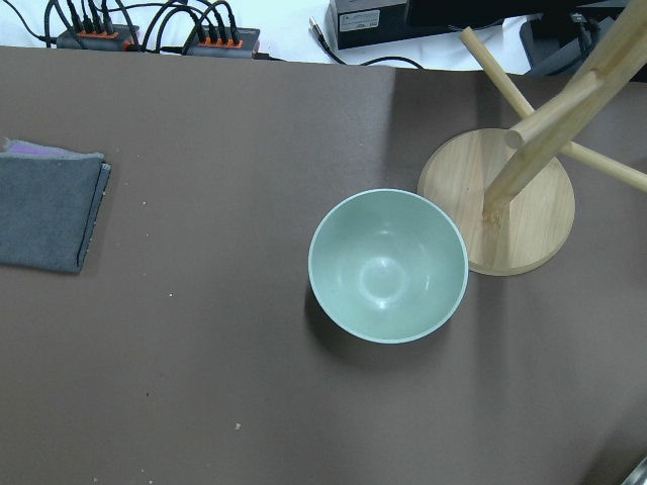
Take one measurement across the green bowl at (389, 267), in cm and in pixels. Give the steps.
Physical size ≈ 13.4 cm
Opposite edges: (308, 266), (467, 266)
Size in pixels = 467 - 308 = 159 px
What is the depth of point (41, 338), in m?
0.448
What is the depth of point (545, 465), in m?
0.398
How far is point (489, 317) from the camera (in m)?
0.434
